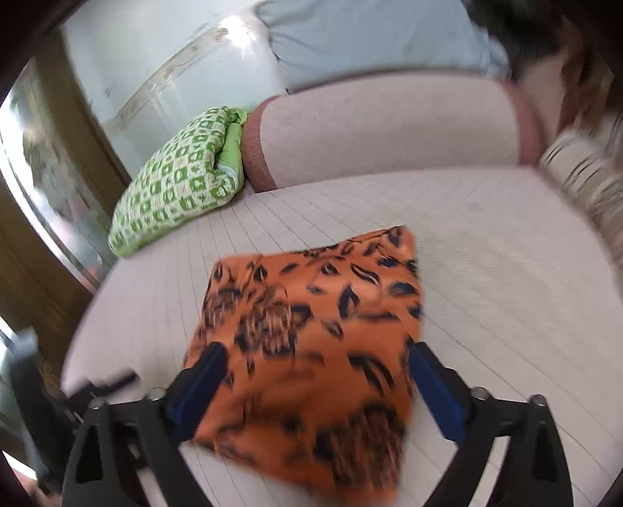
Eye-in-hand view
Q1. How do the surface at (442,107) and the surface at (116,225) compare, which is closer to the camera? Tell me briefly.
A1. Going with the surface at (442,107).

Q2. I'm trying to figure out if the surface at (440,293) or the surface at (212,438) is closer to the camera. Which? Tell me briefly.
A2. The surface at (212,438) is closer.

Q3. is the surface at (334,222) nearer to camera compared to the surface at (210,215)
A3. yep

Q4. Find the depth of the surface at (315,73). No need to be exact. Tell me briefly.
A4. The surface at (315,73) sits about 19 in away.

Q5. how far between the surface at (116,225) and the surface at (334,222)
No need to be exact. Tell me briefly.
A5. Straight line: 26 in.

